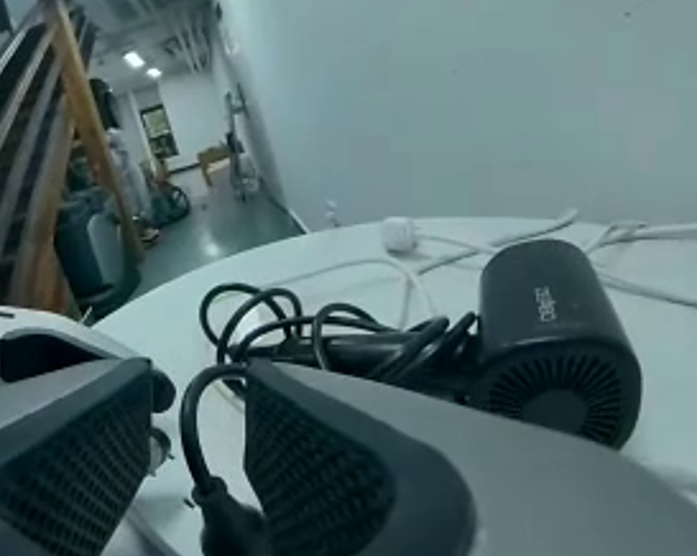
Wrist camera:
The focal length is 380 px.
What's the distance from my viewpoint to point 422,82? 668 mm
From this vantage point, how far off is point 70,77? 1901 mm
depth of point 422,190 854 mm
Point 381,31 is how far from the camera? 707 mm
